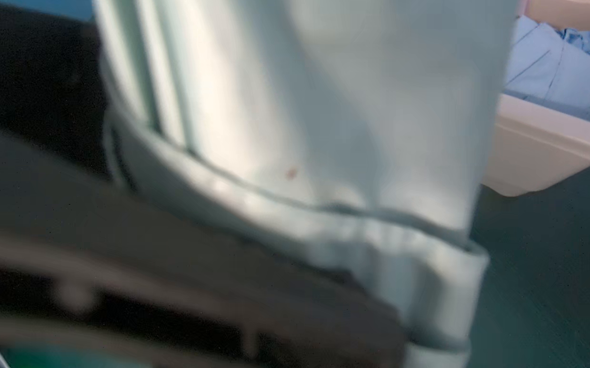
the light blue folded umbrella at 565,71 vs the spot at 548,179, which is further away Answer: the spot at 548,179
Can you see whether the spot at 540,88 or the spot at 582,234 is farther from the camera? Answer: the spot at 582,234
Distance of the spot at 528,186 from the lens? No need to be exact. Answer: 26 cm
How far is the spot at 536,236 to the light blue folded umbrella at 565,71? No need to be exact. Answer: 14 cm
How far away from the viewer does the spot at 535,339 sit? No need to be exact. Answer: 25 cm
Please determine how far apart the spot at 535,339 and the spot at 548,179 are. No need to be exact. Answer: 12 cm
From the camera's point of view, is the spot at 536,236 more than 20 cm away? Answer: yep
Find the distance between the spot at 536,220 and the camera. No need to be exact. Answer: 28 cm
